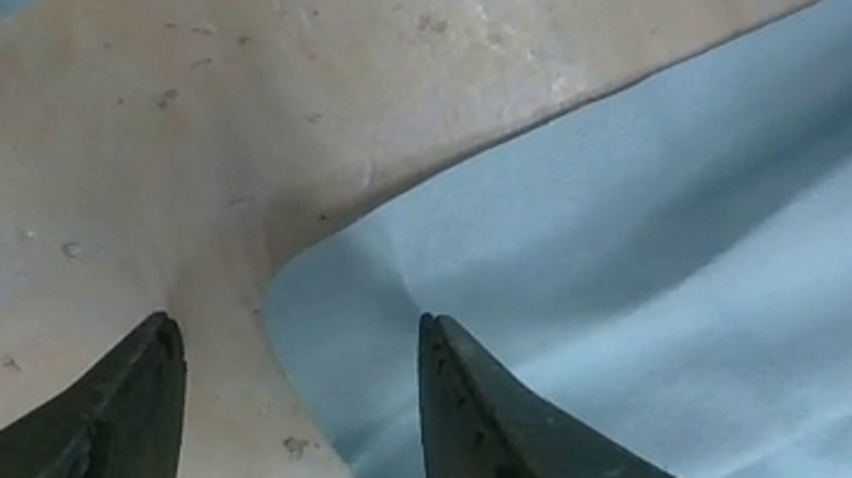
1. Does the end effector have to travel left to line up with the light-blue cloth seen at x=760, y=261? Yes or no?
no
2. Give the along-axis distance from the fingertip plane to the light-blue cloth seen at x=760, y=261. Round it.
approx. 2cm
